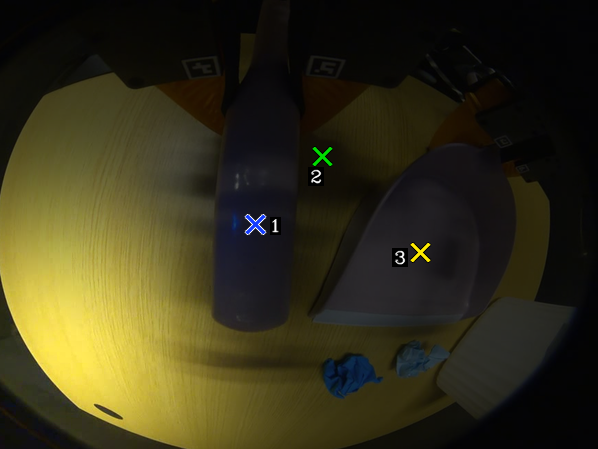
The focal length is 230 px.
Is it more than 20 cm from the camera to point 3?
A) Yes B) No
B
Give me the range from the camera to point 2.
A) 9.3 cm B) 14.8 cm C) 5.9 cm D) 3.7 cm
B
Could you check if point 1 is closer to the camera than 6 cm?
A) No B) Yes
A
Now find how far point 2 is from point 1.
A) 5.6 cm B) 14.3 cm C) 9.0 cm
C
